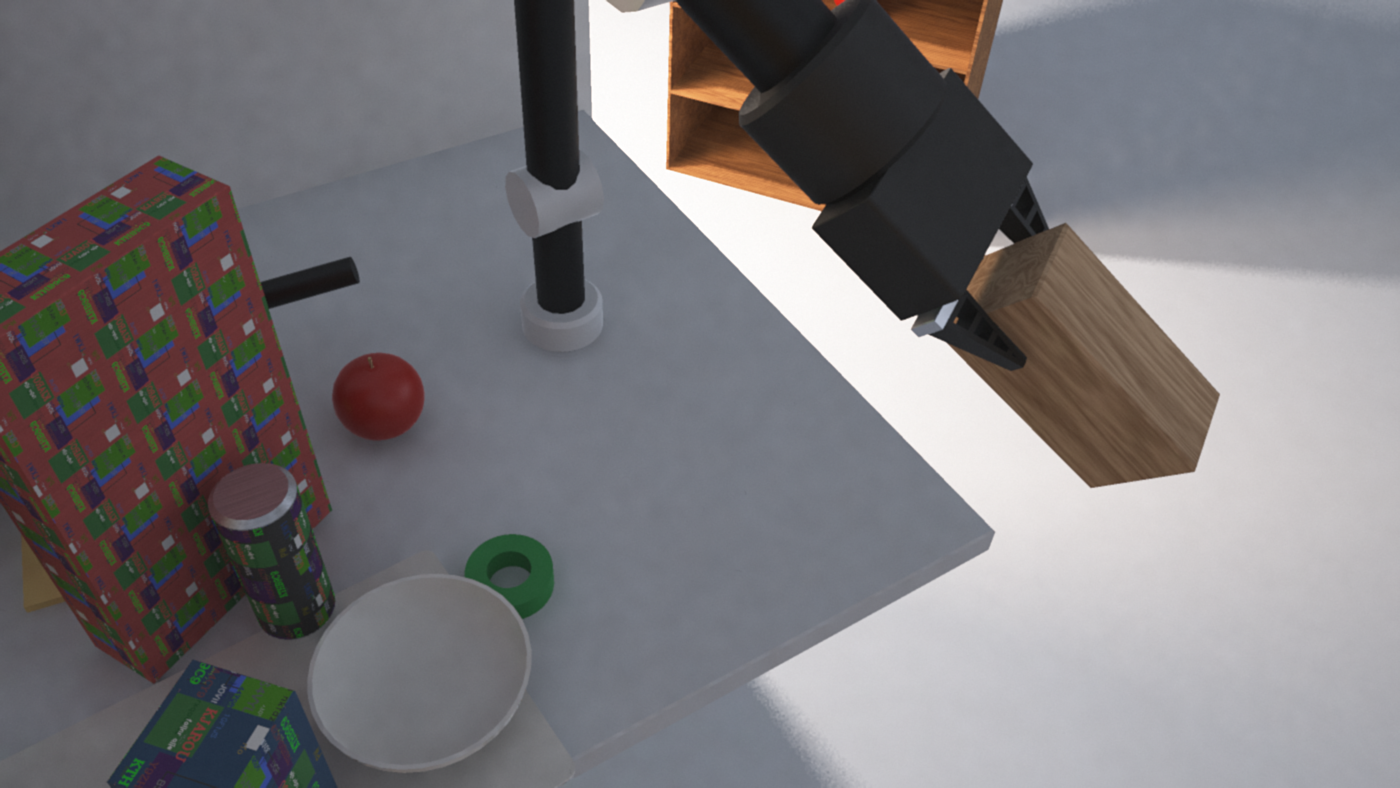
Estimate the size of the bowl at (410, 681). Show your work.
Physical span ≈ 13.8 cm
Endpoints: (342, 750), (498, 594)
Apparent span = sqrt((498 - 342)^2 + (750 - 594)^2) = 221 px
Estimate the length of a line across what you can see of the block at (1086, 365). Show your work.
Physical span ≈ 7.2 cm
Endpoints: (1025, 421), (1146, 312)
Apparent span = sqrt((1146 - 1025)^2 + (421 - 312)^2) = 163 px
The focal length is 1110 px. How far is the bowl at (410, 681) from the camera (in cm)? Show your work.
Depth = focal length * physical span / apparent span = 1110 * 13.8 / 221 = 69.3 cm
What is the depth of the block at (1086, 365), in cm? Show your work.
Depth = focal length * physical span / apparent span = 1110 * 7.2 / 163 = 49.0 cm
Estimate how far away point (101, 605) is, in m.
0.681
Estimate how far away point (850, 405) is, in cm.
95.5
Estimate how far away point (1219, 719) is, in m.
1.501
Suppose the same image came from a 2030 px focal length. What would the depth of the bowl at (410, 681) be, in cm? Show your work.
Depth = focal length * physical span / apparent span = 2030 * 13.8 / 221 = 126.8 cm
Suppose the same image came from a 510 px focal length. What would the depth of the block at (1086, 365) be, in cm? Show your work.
Depth = focal length * physical span / apparent span = 510 * 7.2 / 163 = 22.5 cm
